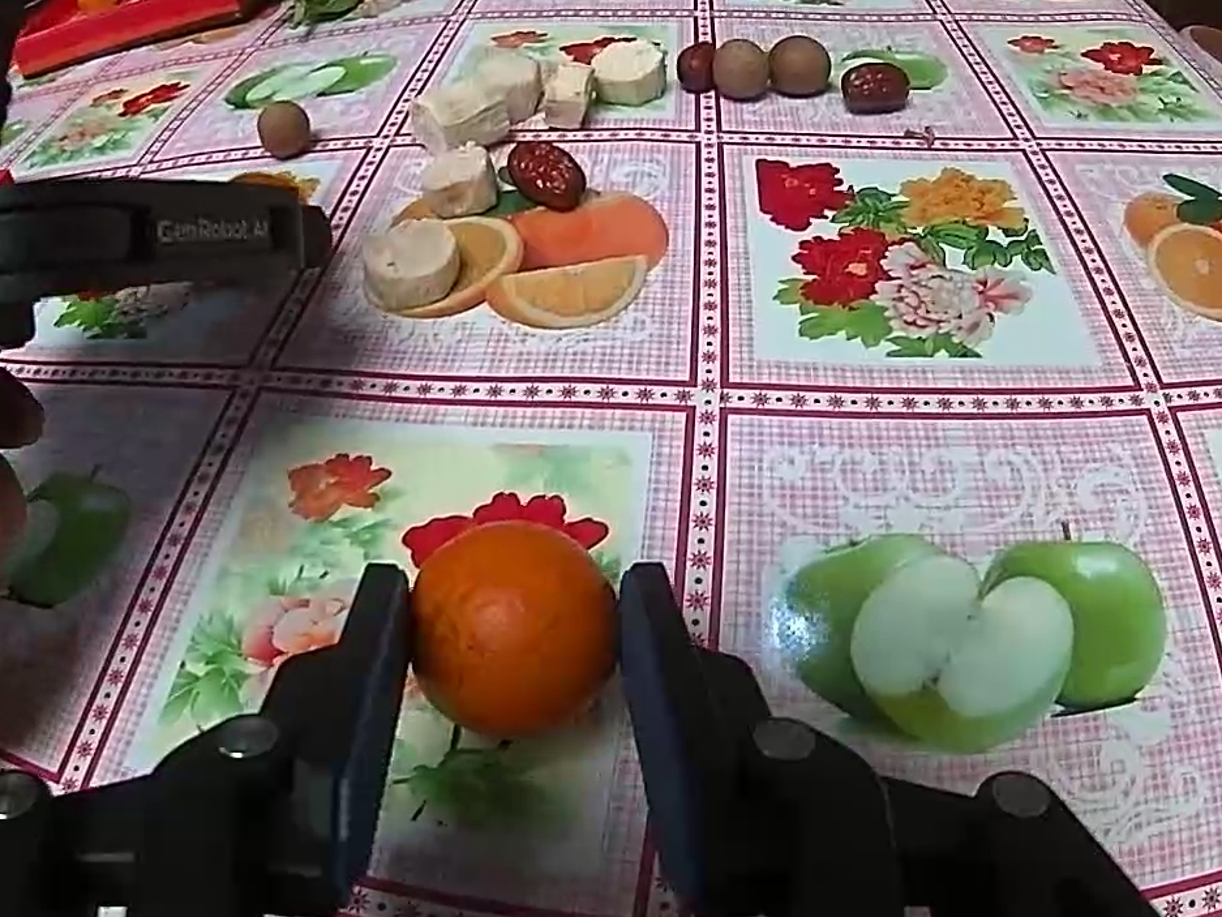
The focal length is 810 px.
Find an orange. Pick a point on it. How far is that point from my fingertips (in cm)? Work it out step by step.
Where the fingertips would meet: pixel (514, 609), depth ~ 12.9 cm
Orange: pixel (514, 607), depth ~ 10.8 cm
Forward = object depth - fingertip depth = 10.8 - 12.9 = -2.1 cm
Right of the fingertips ~ 0.0 cm
Down from the fingertips ~ -0.6 cm
Distance = sqrt(forward**2 + right**2 + down**2) = sqrt((-2.1)**2 + 0.0**2 + (-0.6)**2) = 2.2 cm
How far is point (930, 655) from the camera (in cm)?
13.4
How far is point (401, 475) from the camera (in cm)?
18.6
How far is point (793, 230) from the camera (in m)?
0.23
